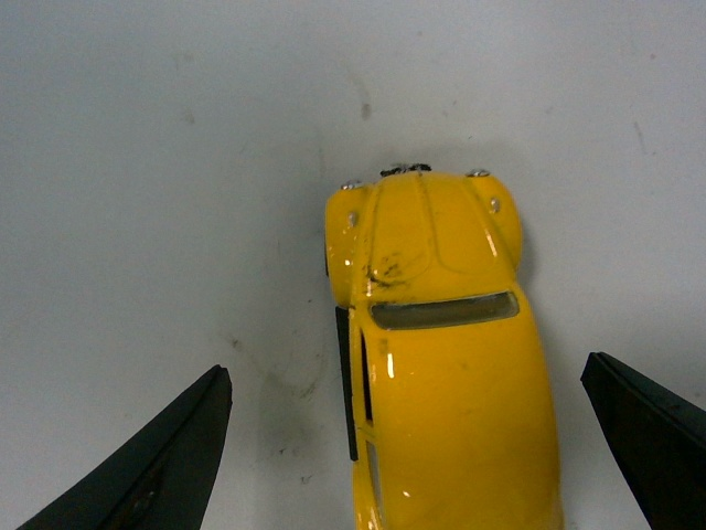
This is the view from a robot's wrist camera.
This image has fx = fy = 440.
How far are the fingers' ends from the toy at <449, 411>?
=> Around 20 mm to the toy at <449, 411>.
